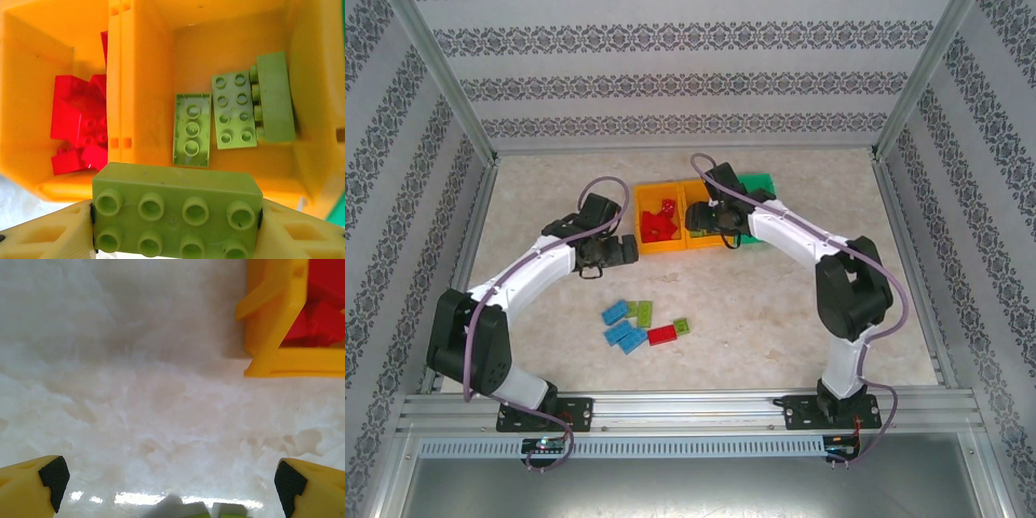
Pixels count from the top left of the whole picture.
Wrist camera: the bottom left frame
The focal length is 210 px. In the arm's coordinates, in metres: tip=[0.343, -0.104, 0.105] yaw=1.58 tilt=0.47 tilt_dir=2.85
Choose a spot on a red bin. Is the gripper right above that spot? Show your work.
Red bin: at (330, 281)
Spot straight below the gripper: (154, 429)
Offset right in the picture ≈ 0.115 m
Offset up in the picture ≈ 0.109 m
Picture right, in the arm's axes = (cos(yaw), sin(yaw)) = (cos(1.58), sin(1.58)) = (-0.009, 1.000)
Picture up, in the arm's axes = (-sin(yaw), cos(yaw)) = (-1.000, -0.009)
Move = offset right × picture right + offset up × picture up = 0.115 × (-0.009, 1.000) + 0.109 × (-1.000, -0.009) = (-0.110, 0.114) m
New position = tip + move = (0.343, -0.104) + (-0.110, 0.114) = (0.233, 0.010) m
Distance to move = √((-0.110)² + 0.114²) = 0.158 m
Lined up (within 0.02 m)? 0.158 ≥ 0.02, so no
